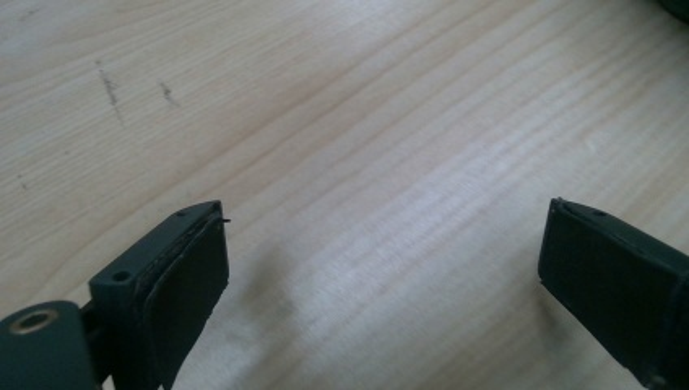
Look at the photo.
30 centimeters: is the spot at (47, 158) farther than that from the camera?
no

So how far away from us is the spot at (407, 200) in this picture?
11.7 centimeters

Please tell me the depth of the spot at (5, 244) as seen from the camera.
12.9 centimeters

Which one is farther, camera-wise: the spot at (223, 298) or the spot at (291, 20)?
the spot at (291, 20)

